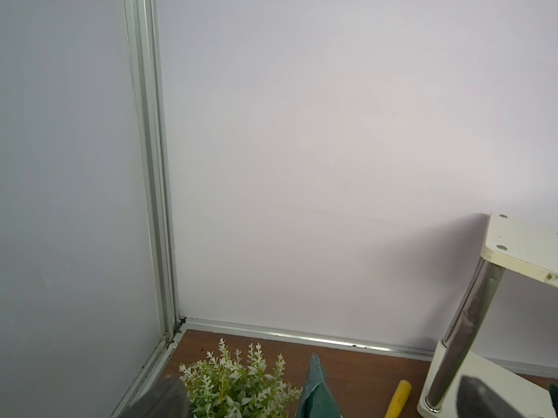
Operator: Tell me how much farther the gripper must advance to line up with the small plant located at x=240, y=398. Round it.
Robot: roughly 0.13m
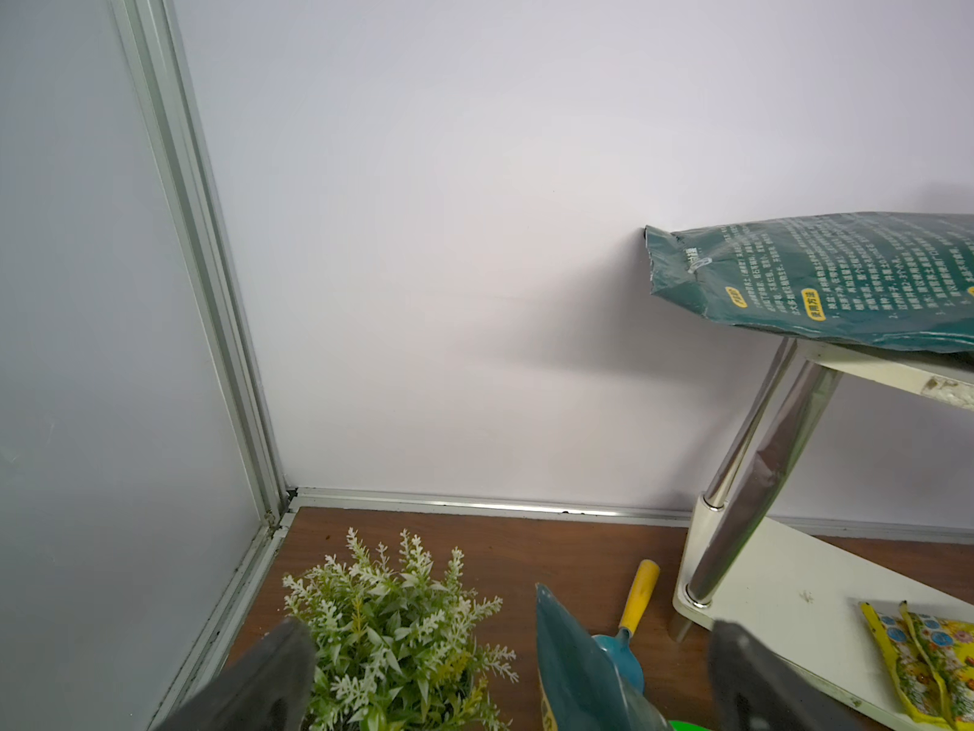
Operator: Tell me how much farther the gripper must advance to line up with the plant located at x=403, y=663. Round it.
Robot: roughly 0.09m
